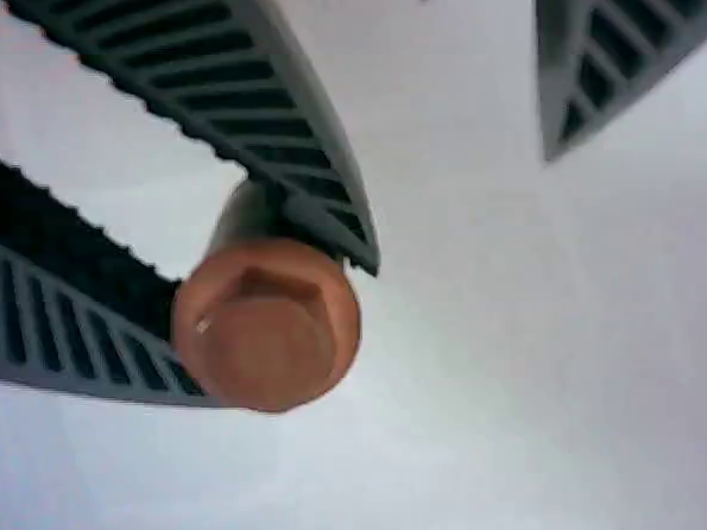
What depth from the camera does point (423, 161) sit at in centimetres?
23.2

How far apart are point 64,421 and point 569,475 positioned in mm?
211

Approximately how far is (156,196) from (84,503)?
122 millimetres

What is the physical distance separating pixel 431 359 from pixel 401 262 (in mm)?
44

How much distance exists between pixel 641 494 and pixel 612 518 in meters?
0.017

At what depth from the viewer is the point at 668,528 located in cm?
24.4

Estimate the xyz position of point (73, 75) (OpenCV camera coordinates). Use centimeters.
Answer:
(-11.0, -7.4, 21.1)

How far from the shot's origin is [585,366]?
240mm

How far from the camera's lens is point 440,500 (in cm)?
22.8

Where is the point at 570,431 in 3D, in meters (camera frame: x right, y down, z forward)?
(0.096, 0.073, 0.238)

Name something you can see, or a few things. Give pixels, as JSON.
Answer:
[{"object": "copper bolt", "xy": [258, 335]}]

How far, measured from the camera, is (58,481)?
20.6 cm

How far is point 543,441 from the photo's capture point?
0.236 metres

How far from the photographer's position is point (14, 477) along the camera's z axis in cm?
20.4

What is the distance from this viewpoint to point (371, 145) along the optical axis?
228 millimetres
